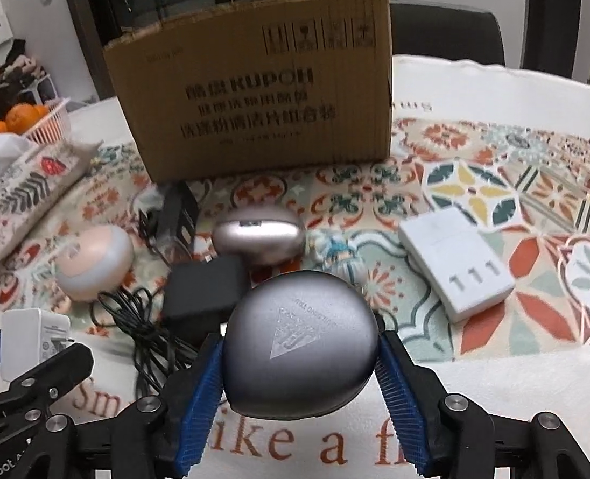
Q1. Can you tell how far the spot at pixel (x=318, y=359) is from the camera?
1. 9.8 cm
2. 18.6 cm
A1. 1

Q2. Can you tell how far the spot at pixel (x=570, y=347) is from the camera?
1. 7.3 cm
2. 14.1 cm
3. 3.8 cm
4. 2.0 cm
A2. 2

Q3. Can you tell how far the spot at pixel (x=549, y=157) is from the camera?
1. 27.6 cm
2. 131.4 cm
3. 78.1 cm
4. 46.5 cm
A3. 1

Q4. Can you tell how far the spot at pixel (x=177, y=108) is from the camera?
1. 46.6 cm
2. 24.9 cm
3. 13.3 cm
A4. 2

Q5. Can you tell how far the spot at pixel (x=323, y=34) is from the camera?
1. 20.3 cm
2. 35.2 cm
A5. 1

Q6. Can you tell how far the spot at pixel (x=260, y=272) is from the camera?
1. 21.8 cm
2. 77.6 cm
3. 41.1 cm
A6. 1

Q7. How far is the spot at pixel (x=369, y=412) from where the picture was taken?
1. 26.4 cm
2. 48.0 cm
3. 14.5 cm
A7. 3

